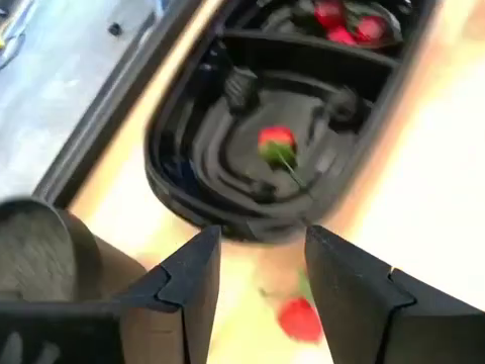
How much should the claw move across and up or down to aim at the berry near <276, 142> (cm)? Answer: right 2.3 cm, up 0.6 cm
Is the tray near <175, 172> rightward of where the gripper currently is? Answer: no
Question for the scene: gripper goes 25 cm ahead in its facing direction — is the berry near <276, 142> still beyond it? Answer: no
Compute the distance along the gripper's forward axis from the finger tips to the tray near <175, 172>. Use cm. Answer: 13.7 cm
